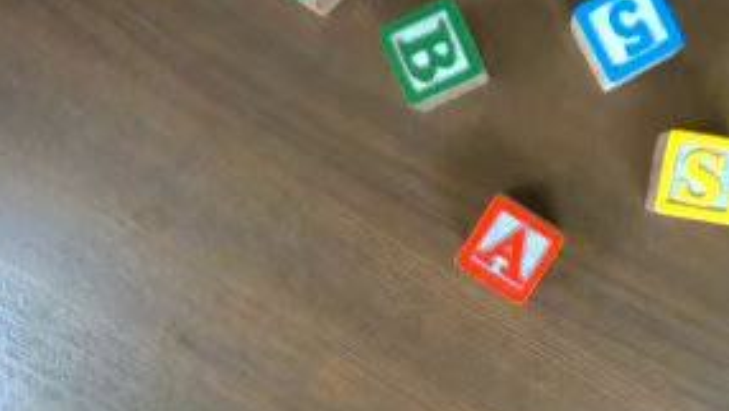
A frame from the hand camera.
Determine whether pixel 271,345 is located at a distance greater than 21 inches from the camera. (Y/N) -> N
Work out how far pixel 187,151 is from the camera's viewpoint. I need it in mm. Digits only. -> 358
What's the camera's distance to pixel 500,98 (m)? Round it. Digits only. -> 0.33
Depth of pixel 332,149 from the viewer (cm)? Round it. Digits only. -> 34
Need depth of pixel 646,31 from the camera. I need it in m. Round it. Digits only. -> 0.29
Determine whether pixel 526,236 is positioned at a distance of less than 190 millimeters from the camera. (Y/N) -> N
